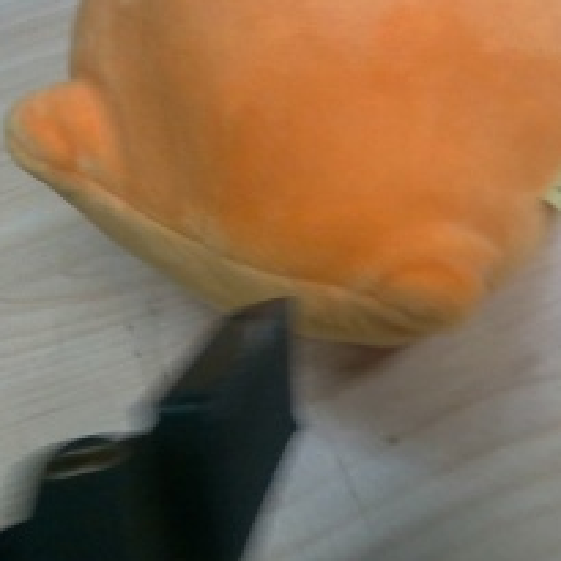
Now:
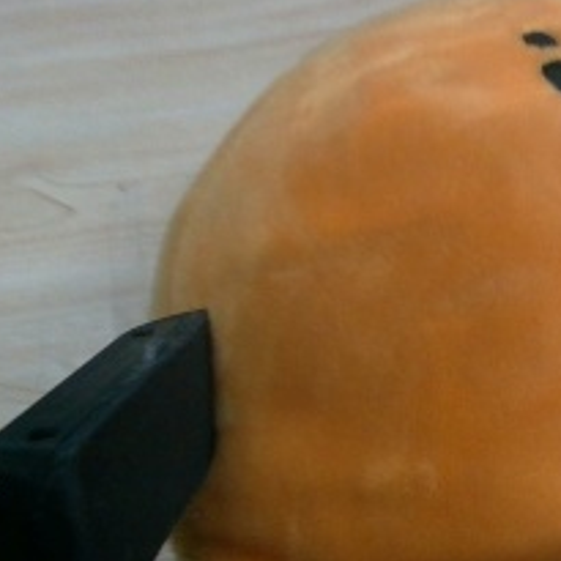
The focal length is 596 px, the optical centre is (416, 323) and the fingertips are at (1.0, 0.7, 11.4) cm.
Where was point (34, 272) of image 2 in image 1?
[28, 217]
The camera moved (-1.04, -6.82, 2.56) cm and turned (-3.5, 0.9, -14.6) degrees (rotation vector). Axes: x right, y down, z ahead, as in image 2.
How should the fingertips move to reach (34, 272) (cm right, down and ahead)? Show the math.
Same point in image 1: (28, 217)
Lens distortion: small
Without the rotation = (28, 217) rotated by (3.5, -0.9, 14.6) degrees = (53, 79)
Parallax in y = 79 - 272 = -193 px
Pixels from centre = 79 - 323 = -244 px
Depth = (focal length * move down - pixels from centre * move ahead) / parallax = (596 * (-6.82) - (-244) * 2.56) / (-193) = (-4064.72 - (-624.64)) / (-193) = -3440.08 / (-193) = 17.8 cm
Right of the camera = (x - centre x) * depth / focal length = (34 - 416) * 17.8 / 596 = -11.4 cm
Down from the camera = (y - centre y) * depth / focal length = (272 - 323) * 17.8 / 596 = -1.5 cm
Offset = (right, down, depth) - fingertips = (-11.4, -1.5, 17.8) - (1.0, 0.7, 11.4) = (-12.4, -2.2, 6.4) cm
Would the fingertips close on that exact spot? no
